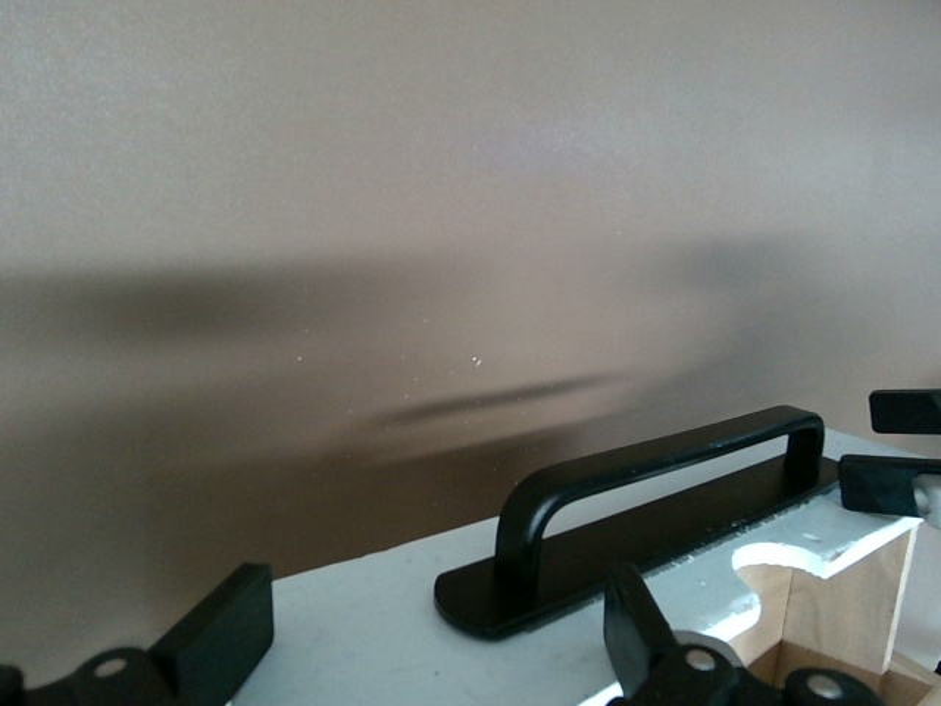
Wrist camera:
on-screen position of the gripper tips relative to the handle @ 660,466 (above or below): below
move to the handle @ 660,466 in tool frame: 72 millimeters to the right, 25 millimeters up, 26 millimeters forward
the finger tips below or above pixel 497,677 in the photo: above
